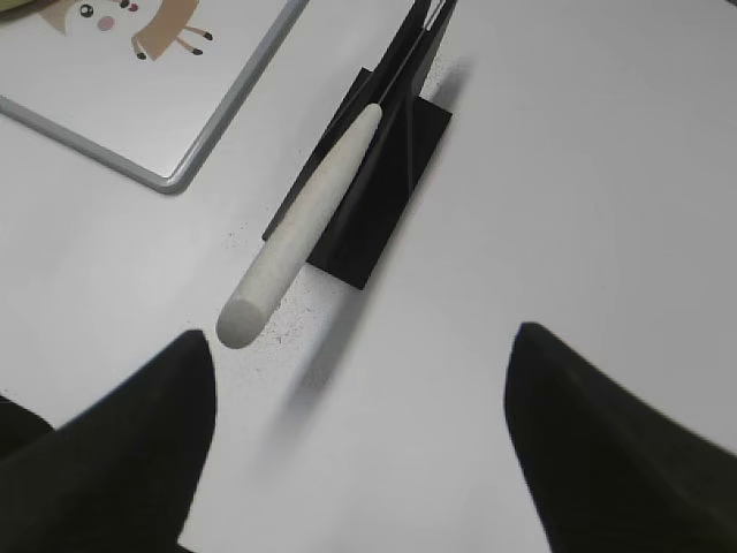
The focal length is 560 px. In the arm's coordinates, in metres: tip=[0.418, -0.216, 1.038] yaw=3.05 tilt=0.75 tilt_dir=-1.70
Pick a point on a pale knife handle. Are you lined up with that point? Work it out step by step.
Pale knife handle: pixel (257, 296)
Where the gripper would land, going straight down: (344, 420)
Error right in the image ≈ -0.038 m
Error up in the image ≈ 0.042 m
Image right, in the arm's axes = (cos(yaw), sin(yaw)) = (cos(3.05), sin(3.05)) = (-0.996, 0.091)
Image up, in the arm's axes = (-sin(yaw), cos(yaw)) = (-0.091, -0.996)
Move = error right × image right + error up × image up = -0.038 × (-0.996, 0.091) + 0.042 × (-0.091, -0.996) = (0.034, -0.045) m
New position = tip + move = (0.418, -0.216) + (0.034, -0.045) = (0.452, -0.261) m
Length of the move = √(0.034² + (-0.045)²) = 0.056 m
Lined up (within 0.02 m)? 0.056 ≥ 0.02, so no
